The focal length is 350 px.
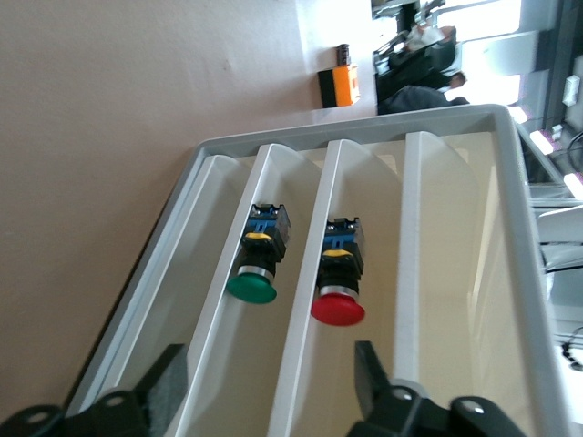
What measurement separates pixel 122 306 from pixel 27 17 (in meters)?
0.206

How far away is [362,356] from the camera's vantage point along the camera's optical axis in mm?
137

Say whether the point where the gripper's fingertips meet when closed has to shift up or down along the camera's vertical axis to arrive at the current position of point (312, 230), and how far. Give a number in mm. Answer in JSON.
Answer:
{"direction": "up", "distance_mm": 56}

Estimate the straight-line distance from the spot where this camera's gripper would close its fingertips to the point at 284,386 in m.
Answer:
0.055

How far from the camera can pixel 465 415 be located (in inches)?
3.79

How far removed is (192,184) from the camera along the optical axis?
1.136 feet

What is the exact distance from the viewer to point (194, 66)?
369mm

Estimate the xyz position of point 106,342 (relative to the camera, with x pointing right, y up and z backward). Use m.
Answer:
(-0.142, -0.091, -0.265)

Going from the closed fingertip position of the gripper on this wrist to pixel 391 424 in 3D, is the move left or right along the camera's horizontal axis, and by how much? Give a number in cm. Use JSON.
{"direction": "right", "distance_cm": 3.6}

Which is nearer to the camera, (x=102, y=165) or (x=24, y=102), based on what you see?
(x=24, y=102)

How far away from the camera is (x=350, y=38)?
1.012 meters

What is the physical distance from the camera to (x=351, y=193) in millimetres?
329

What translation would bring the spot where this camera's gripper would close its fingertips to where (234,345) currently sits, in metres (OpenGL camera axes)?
(-0.035, -0.031, -0.101)

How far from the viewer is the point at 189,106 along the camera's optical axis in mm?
363

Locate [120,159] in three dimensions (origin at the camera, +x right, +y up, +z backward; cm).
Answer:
(-14.1, 5.1, -28.5)

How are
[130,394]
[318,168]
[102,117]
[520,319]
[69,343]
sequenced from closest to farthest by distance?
[130,394] → [520,319] → [69,343] → [102,117] → [318,168]

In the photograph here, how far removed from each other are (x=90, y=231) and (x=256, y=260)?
0.409ft

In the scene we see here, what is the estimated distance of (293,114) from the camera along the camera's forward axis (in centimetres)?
61.8

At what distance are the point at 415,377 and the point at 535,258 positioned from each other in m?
0.097

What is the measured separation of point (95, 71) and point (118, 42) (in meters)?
0.037

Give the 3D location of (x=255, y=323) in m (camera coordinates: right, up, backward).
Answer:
(-0.030, -0.079, -0.276)

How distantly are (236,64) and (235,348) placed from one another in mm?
347

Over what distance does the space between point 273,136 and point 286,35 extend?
13.57 inches

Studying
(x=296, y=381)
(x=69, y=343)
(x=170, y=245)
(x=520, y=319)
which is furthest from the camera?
(x=170, y=245)

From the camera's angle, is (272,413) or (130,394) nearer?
(130,394)

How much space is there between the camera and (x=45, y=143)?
22.9 centimetres

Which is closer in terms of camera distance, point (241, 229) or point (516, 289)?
point (516, 289)
